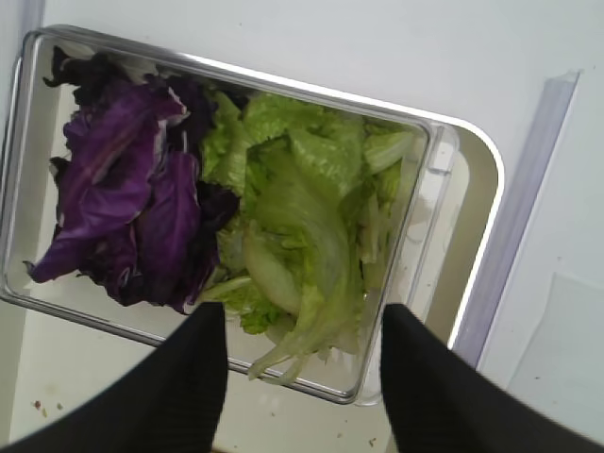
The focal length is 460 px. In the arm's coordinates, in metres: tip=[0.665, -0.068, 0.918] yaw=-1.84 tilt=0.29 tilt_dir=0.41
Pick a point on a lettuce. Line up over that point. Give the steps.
Lettuce: at (303, 208)
Going straight down, the gripper lands at: (340, 251)
Error right in the picture ≈ -0.016 m
Error up in the picture ≈ 0.020 m
Picture right, in the arm's axes = (cos(yaw), sin(yaw)) = (cos(-1.84), sin(-1.84)) = (-0.266, -0.964)
Picture up, in the arm's axes = (-sin(yaw), cos(yaw)) = (0.964, -0.266)
Move = error right × picture right + error up × picture up = -0.016 × (-0.266, -0.964) + 0.020 × (0.964, -0.266) = (0.024, 0.010) m
New position = tip + move = (0.665, -0.068) + (0.024, 0.010) = (0.689, -0.058) m
Length of the move = √(0.024² + 0.010²) = 0.026 m
Lined up to begin with (within 0.02 m)? 0.026 ≥ 0.02, so no
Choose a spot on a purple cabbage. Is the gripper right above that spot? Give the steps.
Purple cabbage: at (124, 208)
Going straight down, the gripper lands at: (340, 251)
Error right in the picture ≈ -0.112 m
Error up in the picture ≈ 0.016 m
Picture right, in the arm's axes = (cos(yaw), sin(yaw)) = (cos(-1.84), sin(-1.84)) = (-0.266, -0.964)
Picture up, in the arm's axes = (-sin(yaw), cos(yaw)) = (0.964, -0.266)
Move = error right × picture right + error up × picture up = -0.112 × (-0.266, -0.964) + 0.016 × (0.964, -0.266) = (0.045, 0.104) m
New position = tip + move = (0.665, -0.068) + (0.045, 0.104) = (0.710, 0.036) m
Length of the move = √(0.045² + 0.104²) = 0.113 m
Lined up (within 0.02 m)? 0.113 ≥ 0.02, so no
